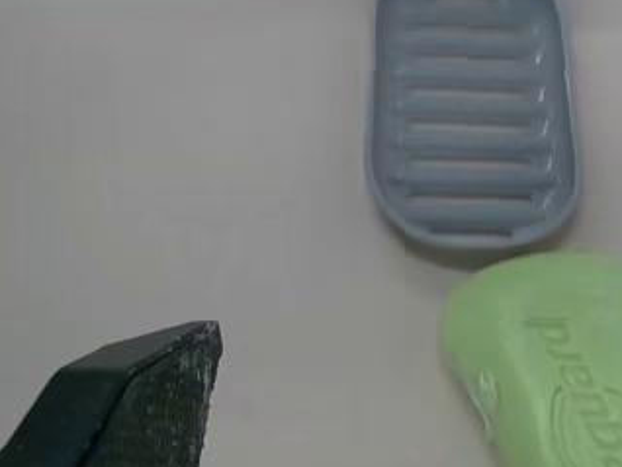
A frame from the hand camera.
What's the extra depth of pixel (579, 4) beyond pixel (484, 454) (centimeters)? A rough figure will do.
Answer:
approx. 7cm
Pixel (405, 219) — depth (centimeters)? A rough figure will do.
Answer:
approx. 19cm
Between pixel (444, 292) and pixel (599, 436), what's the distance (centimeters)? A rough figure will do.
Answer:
approx. 5cm
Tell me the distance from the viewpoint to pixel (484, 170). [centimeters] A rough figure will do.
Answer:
approx. 20cm
